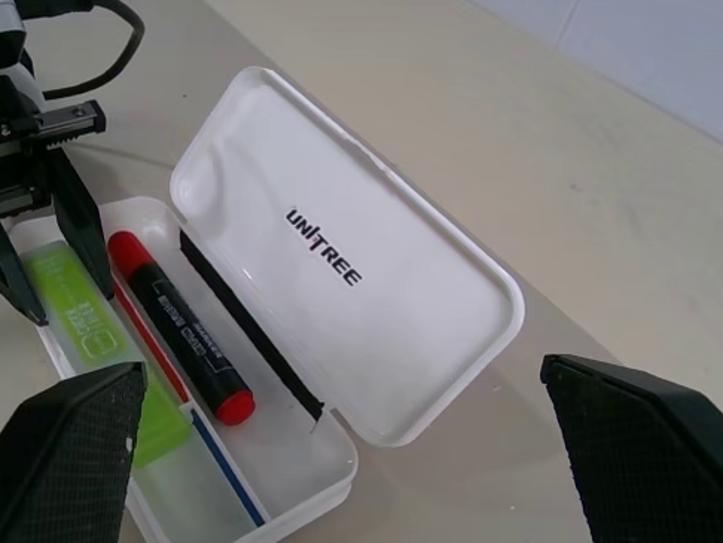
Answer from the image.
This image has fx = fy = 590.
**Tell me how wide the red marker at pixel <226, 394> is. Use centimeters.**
1.6 cm

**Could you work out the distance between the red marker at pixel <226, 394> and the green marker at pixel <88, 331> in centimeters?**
6.3 cm

